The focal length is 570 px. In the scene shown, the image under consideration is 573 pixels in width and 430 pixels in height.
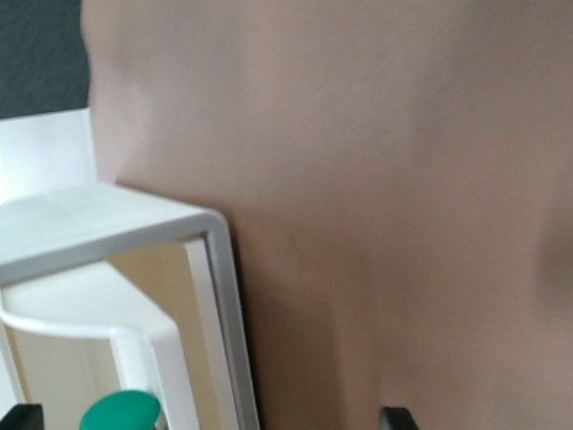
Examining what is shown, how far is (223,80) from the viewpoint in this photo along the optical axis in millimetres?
335

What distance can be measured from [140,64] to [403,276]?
0.343 metres

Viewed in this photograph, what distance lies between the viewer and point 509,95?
163 mm

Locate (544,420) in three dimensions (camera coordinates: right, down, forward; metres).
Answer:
(0.078, 0.063, 0.176)

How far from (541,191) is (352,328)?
12.6cm

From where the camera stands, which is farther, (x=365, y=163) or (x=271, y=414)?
(x=271, y=414)

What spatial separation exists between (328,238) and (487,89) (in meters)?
0.114

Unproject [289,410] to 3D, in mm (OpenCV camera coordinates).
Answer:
(1, 121, 349)

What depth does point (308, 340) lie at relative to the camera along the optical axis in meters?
0.307

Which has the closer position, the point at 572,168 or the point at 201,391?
the point at 572,168

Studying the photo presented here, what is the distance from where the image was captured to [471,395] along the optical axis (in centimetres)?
20.2

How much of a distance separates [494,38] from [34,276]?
260mm

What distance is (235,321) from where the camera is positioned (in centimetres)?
37.2

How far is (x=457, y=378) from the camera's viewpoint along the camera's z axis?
0.207m

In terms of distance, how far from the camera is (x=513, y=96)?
6.40 inches

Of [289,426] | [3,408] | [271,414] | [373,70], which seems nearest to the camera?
[373,70]

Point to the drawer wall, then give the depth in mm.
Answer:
(215, 378), 378 mm

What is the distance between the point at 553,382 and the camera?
0.559 feet
